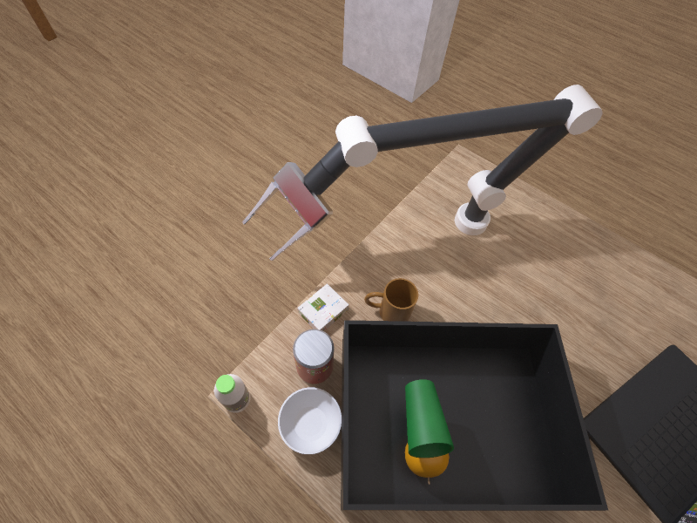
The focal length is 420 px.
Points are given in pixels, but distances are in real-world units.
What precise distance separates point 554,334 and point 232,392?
23.38 inches

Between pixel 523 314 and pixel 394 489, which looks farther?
pixel 523 314

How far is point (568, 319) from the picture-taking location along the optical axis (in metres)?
0.923

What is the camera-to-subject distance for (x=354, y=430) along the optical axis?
2.565 feet

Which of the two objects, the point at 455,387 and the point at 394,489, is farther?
the point at 455,387

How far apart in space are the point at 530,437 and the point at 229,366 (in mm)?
1059

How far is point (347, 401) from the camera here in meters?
0.695

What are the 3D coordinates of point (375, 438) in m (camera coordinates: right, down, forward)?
(0.049, 0.329, 0.776)

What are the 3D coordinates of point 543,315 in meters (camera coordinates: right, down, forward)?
(0.431, 0.119, 0.926)

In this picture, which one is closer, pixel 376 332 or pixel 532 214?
pixel 376 332

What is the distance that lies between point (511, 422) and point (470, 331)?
193 millimetres

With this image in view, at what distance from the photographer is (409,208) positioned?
1.063 m

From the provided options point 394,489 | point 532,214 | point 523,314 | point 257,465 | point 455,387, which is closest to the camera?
point 394,489

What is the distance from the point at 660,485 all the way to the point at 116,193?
2.098 metres

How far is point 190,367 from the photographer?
1504mm

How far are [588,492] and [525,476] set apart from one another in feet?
0.360

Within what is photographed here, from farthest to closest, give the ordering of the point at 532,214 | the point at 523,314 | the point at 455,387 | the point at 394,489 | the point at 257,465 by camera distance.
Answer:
the point at 257,465 → the point at 532,214 → the point at 523,314 → the point at 455,387 → the point at 394,489

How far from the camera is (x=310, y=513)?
1.289 metres

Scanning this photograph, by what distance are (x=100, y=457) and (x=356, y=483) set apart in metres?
1.040

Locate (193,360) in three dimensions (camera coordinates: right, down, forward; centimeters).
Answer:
(-56.1, 35.9, 151.7)

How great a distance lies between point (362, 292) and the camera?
3.065 ft

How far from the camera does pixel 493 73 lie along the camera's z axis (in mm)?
2476

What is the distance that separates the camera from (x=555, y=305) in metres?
0.940
